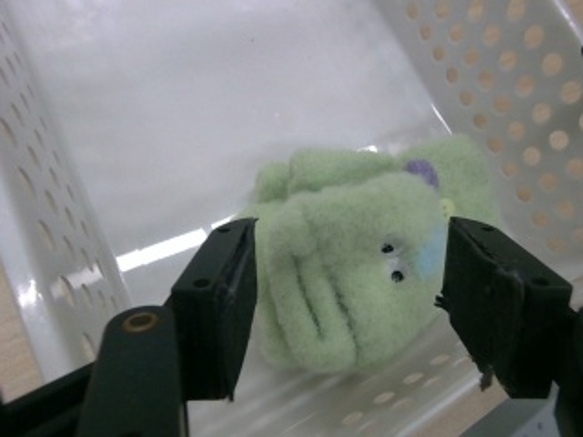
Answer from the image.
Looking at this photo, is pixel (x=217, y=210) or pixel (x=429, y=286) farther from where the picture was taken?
Pixel (x=217, y=210)
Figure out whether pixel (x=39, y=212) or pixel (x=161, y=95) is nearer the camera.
Pixel (x=39, y=212)
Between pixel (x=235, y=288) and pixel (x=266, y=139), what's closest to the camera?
Pixel (x=235, y=288)
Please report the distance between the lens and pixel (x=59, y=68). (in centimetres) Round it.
19 cm
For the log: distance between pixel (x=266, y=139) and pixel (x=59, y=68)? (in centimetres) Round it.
10 cm
